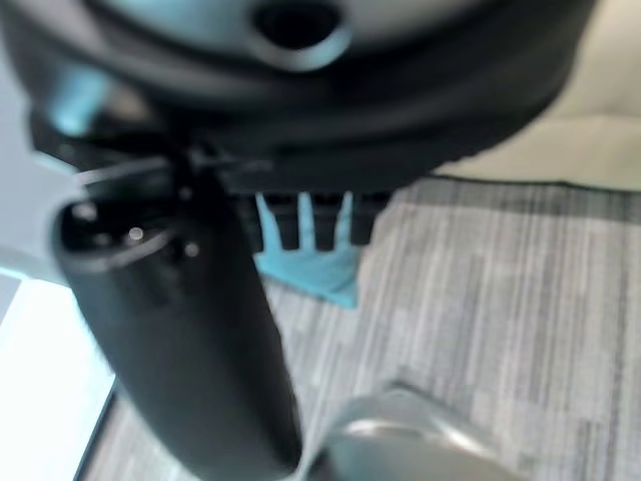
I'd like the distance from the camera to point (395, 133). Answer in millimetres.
56 millimetres

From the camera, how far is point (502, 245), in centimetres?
60 centimetres

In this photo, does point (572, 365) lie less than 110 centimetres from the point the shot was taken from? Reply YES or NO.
YES

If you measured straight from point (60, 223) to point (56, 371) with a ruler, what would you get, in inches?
42 inches

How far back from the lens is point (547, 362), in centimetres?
52 centimetres

